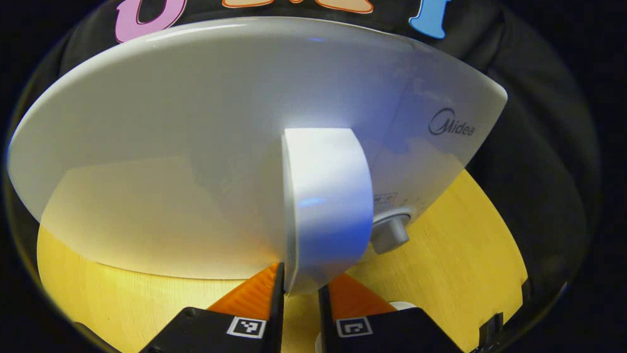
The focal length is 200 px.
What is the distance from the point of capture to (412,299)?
18.1 centimetres

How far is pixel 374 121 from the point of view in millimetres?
63

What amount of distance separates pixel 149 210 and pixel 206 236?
0.121 ft

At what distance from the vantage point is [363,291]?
0.303ft

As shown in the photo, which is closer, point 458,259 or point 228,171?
point 228,171

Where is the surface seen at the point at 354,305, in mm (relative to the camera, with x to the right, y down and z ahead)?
(21, 71, 78)

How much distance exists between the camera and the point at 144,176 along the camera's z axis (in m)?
0.06

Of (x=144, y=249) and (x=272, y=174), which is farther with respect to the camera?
(x=144, y=249)

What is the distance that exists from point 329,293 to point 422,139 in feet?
0.32

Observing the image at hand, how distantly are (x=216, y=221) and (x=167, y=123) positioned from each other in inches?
2.32

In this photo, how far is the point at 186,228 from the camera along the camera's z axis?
0.09 m

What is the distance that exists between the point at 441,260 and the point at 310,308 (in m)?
0.20

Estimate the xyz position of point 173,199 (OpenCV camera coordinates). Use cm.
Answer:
(-6.2, 1.1, 7.3)

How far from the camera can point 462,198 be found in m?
0.32

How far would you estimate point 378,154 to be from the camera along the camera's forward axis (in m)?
0.07

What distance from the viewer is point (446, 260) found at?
222 millimetres

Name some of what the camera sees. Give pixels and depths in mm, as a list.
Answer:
- white handle (327, 203): 51 mm
- yellow table (452, 254): 229 mm
- microwave (202, 159): 61 mm
- grey knob (390, 235): 110 mm
- white dish (403, 305): 173 mm

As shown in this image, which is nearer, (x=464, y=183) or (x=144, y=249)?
(x=144, y=249)
